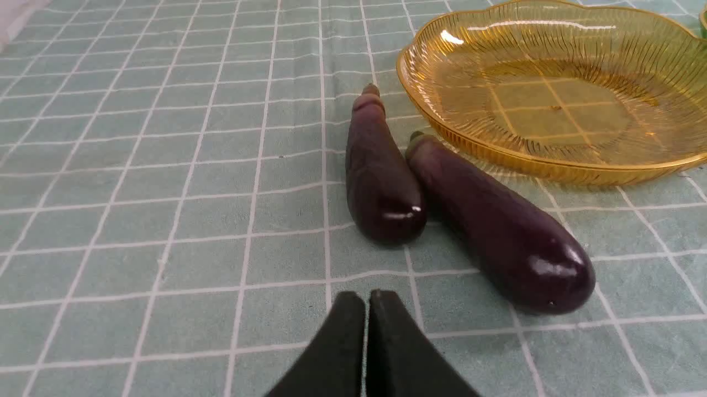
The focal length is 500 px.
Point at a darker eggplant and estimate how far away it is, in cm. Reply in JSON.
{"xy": [536, 263], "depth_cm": 22.7}
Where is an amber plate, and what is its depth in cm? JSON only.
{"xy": [555, 86], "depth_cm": 40.7}
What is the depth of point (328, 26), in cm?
50.7
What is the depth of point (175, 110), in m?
0.399
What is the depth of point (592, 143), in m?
0.349
